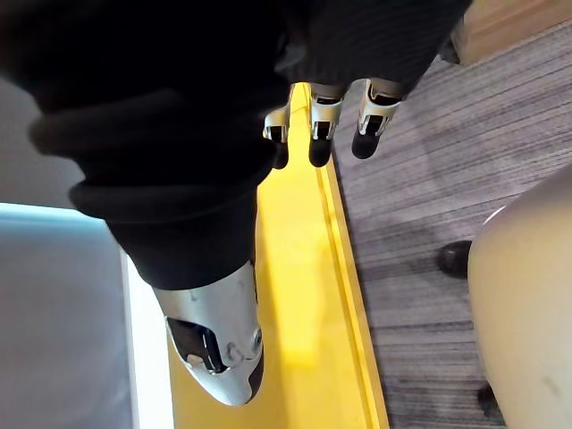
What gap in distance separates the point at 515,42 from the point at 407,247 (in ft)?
1.399

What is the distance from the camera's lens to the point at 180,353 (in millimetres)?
63

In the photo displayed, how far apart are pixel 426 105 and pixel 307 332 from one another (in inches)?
21.58

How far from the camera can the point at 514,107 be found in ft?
1.712

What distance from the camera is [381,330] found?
0.603m

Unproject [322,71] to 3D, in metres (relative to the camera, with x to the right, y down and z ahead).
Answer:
(0.010, -0.036, 0.064)

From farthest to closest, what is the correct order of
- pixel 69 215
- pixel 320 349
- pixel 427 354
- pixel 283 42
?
pixel 69 215, pixel 427 354, pixel 320 349, pixel 283 42

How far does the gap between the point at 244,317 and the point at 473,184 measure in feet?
2.064

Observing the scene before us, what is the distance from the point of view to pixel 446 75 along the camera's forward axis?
0.589 meters

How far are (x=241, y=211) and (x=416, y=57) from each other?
57mm

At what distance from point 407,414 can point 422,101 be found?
67.0cm

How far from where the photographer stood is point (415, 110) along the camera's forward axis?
61.7 cm

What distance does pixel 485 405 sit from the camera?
1.620ft

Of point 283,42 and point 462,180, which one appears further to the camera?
point 462,180

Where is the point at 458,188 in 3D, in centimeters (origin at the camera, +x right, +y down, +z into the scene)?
(36.8, -7.4, 55.7)

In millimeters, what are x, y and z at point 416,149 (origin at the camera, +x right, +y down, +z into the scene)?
(307, -167, 607)

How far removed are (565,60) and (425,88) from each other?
236 mm

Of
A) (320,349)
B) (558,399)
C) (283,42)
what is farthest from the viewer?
(320,349)

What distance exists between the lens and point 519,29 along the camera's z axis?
0.462 m

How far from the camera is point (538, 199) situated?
106 mm

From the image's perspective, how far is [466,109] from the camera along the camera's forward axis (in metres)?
0.564

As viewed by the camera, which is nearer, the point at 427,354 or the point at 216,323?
the point at 216,323

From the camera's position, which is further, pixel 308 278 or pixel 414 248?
pixel 414 248
